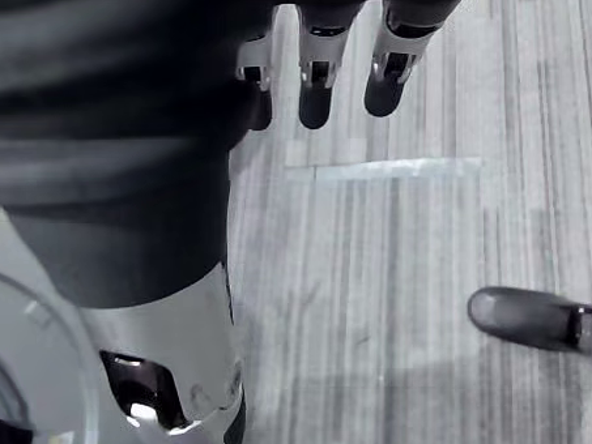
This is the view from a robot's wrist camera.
When you look at this photo, can you tell me which of the two, the point at (4, 299) or the point at (150, 33), is positioned farther away from the camera that took it?
=> the point at (4, 299)
How far is the point at (123, 77) located from the point at (0, 358)? A rough figure will do.
=> 0.47 m
Is the distance from the camera to the point at (148, 203) smaller than the distance from the camera to the point at (1, 443)?
=> yes
am i right that the point at (0, 358) is further from camera than the point at (123, 77)
=> yes
Estimate depth: the point at (570, 72). A rough figure will do.
=> 0.59 m
